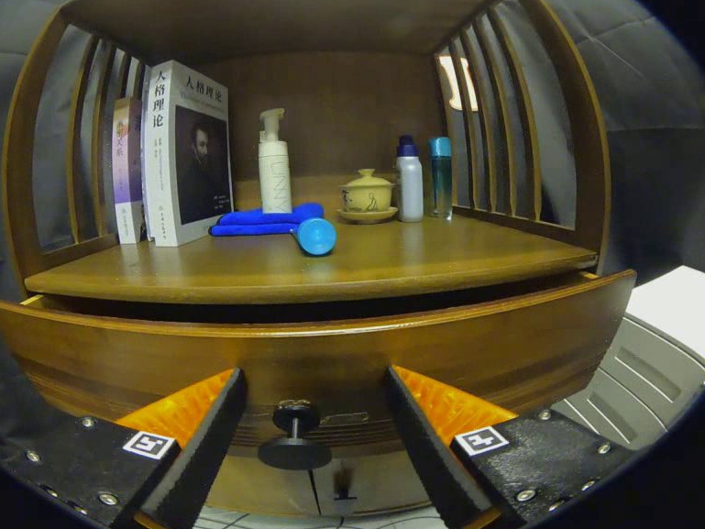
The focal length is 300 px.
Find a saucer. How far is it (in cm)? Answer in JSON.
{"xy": [361, 216], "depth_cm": 39.3}
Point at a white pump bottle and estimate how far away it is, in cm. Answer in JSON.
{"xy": [271, 148], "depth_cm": 39.5}
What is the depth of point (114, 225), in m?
0.35
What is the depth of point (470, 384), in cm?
13.9
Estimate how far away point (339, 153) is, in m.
0.50
